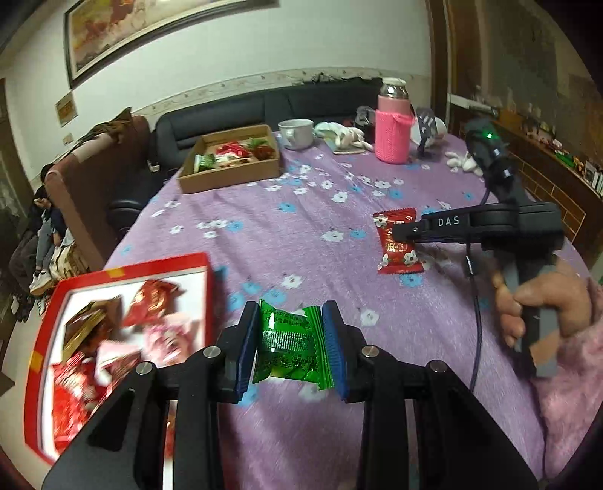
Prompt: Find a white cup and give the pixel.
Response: (298,134)

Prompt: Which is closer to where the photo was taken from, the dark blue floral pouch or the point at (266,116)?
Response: Not in the image

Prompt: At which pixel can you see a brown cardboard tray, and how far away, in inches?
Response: (230,173), 16.4 inches

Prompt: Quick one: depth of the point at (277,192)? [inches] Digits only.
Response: 15.3

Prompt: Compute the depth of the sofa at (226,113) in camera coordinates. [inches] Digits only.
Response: 51.6

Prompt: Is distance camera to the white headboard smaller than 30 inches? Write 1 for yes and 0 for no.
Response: No white headboard in this image

